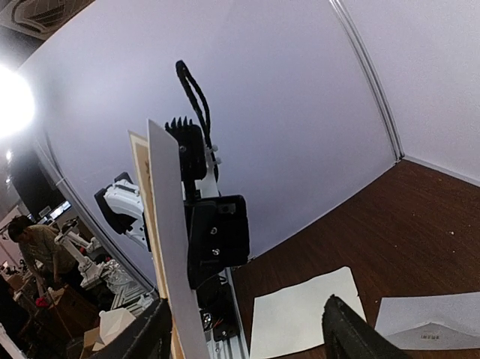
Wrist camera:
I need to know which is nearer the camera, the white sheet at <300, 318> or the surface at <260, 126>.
The white sheet at <300, 318>
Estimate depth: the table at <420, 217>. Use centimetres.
52.8 cm
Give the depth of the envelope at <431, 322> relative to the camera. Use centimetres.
29.7 cm
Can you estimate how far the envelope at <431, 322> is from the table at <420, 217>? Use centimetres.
30.1 cm
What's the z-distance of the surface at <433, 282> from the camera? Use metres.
0.373 m
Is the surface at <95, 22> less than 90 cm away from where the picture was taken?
Yep
